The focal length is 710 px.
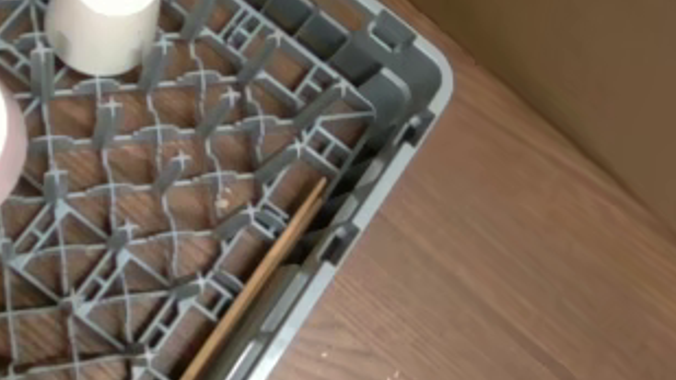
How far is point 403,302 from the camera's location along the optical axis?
1.837 feet

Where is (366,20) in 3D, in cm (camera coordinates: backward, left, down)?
(-49.2, -1.7, -11.5)

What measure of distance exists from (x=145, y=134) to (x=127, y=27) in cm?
9.1

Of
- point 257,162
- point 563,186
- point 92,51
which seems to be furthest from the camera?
point 563,186

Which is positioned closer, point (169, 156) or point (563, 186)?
point (169, 156)

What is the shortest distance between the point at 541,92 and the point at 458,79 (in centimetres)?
6.7

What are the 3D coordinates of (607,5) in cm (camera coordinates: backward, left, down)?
(-51.7, -17.6, -12.4)

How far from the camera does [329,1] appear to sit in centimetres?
49.5

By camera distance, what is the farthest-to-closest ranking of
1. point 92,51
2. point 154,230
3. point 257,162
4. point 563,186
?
point 563,186
point 257,162
point 154,230
point 92,51

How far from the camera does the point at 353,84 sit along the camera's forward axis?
0.550m

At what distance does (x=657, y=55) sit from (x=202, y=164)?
319 millimetres

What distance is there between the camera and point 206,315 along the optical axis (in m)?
0.478

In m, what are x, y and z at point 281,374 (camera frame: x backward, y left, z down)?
(-0.509, 0.042, 0.131)

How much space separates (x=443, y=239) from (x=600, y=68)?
0.170m

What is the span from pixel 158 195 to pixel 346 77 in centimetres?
17.0

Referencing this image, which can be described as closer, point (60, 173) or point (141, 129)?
point (60, 173)

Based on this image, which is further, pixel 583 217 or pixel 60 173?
pixel 583 217

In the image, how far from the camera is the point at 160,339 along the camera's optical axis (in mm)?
465

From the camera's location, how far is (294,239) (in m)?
0.507

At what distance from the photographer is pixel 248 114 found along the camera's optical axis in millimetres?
523

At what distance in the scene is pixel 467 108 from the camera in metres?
0.620

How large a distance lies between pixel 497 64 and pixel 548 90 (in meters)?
0.045

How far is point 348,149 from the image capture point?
1.789ft
